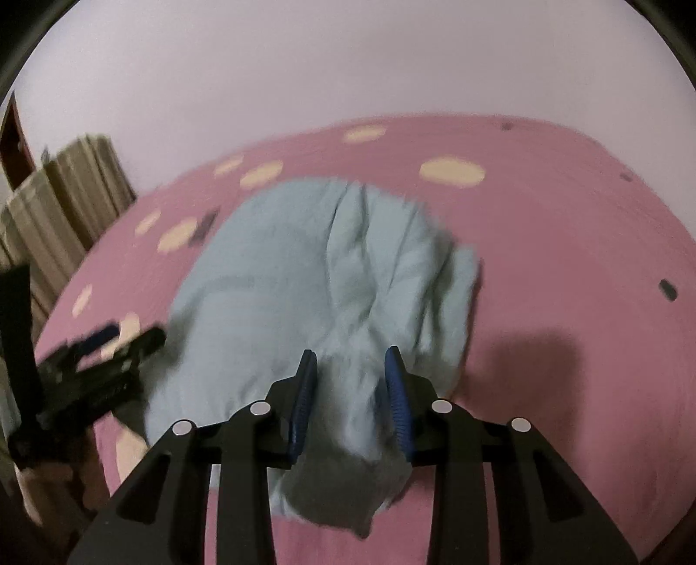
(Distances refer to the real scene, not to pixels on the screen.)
As the crow flies, the spot at 562,349 to the spot at 165,145 is 1215 millimetres.
The spot at 165,145 sits 723 millimetres from the camera.
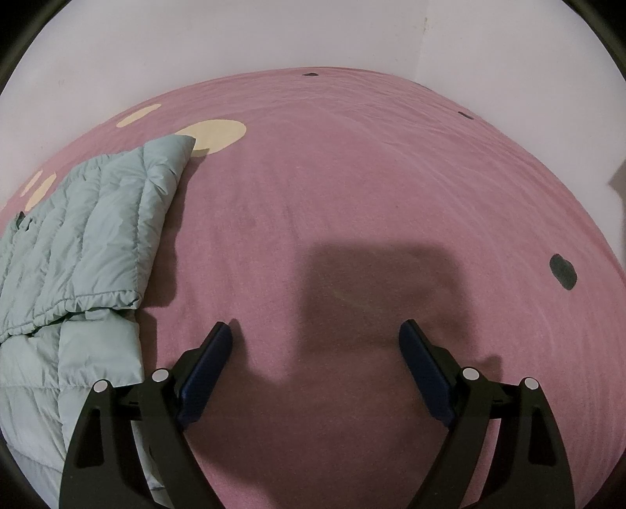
As the crow flies, the spot at 414,235 to the spot at 247,349 is 117 millimetres.
The spot at 181,367 sits 71 millimetres from the camera.
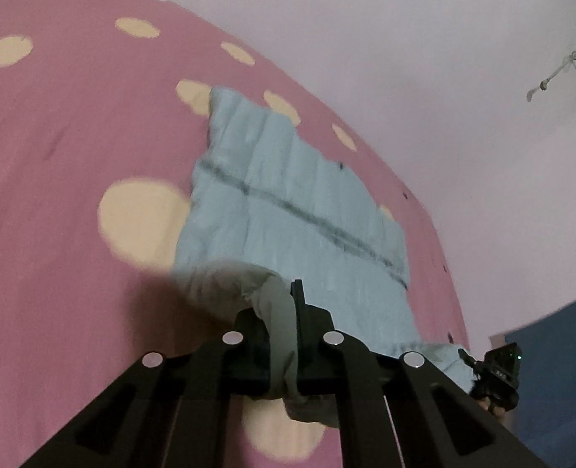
As the crow flies, the spot at 104,255 to the spot at 348,306 is 279 millimetres.
The spot at 90,283 sits 148 millimetres from the camera.
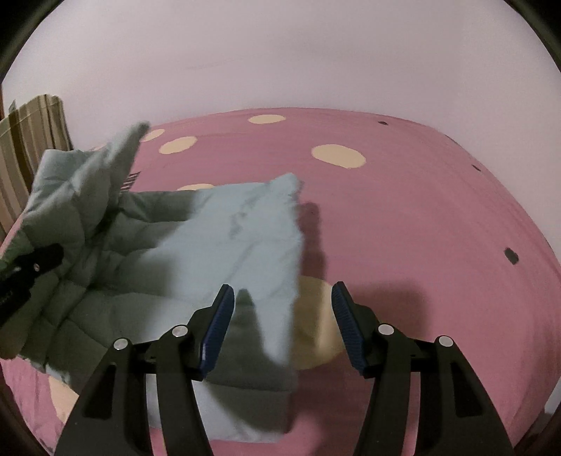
As the crow flies, the spot at 411,313 to the spot at 154,174 is 477 millimetres.
The spot at 354,135 sits 476 millimetres from the camera.
